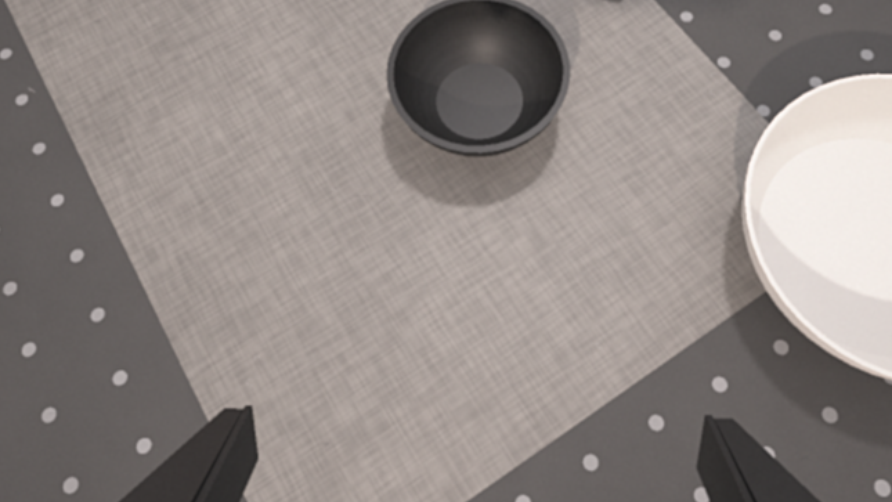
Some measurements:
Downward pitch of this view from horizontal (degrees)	72
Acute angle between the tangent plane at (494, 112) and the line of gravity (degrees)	90
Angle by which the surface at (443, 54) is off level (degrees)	48
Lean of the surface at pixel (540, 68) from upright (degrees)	35
